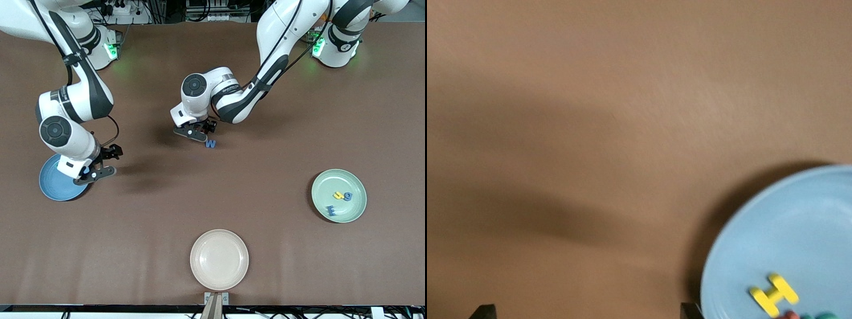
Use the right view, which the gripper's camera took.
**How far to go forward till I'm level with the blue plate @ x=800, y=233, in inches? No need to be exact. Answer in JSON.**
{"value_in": 4}

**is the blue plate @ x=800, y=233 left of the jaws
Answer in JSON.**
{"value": false}

